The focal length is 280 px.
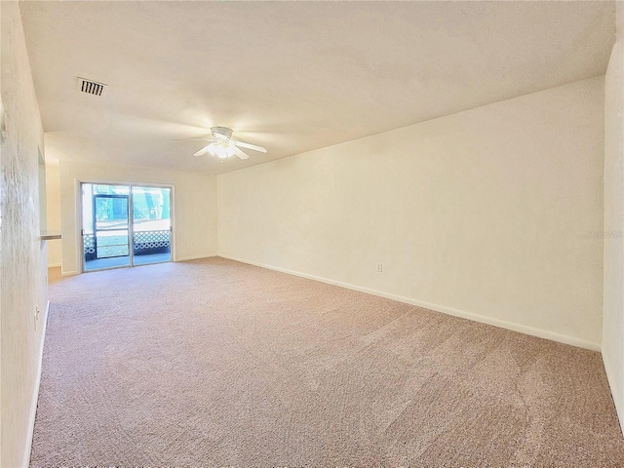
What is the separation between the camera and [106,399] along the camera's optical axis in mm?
1807

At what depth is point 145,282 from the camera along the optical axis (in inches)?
193

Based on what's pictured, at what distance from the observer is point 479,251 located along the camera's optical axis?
3055 mm

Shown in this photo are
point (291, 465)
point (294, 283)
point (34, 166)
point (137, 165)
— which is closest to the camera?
point (291, 465)

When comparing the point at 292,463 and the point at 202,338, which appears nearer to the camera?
the point at 292,463

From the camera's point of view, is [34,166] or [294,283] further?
[294,283]

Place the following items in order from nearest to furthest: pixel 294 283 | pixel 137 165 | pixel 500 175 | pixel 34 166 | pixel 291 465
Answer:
pixel 291 465, pixel 34 166, pixel 500 175, pixel 294 283, pixel 137 165

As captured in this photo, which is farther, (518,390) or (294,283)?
(294,283)

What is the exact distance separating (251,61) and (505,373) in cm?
304

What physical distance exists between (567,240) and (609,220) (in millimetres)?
444

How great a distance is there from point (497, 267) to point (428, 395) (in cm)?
175

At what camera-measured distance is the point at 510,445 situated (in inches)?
57.6

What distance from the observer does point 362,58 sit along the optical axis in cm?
204

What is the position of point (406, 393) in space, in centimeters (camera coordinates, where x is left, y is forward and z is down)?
(-64, 188, 109)

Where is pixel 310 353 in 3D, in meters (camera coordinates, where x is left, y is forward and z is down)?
(0.01, 2.41, 1.04)

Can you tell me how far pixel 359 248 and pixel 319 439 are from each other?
9.89 ft

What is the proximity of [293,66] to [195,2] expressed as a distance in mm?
817

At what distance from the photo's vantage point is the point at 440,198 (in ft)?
10.9

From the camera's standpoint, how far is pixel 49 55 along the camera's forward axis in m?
1.95

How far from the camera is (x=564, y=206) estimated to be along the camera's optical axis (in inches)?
99.0

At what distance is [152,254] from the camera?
7.93 m

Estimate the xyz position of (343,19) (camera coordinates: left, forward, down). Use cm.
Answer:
(-19, 164, -127)

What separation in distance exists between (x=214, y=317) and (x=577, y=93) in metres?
4.19
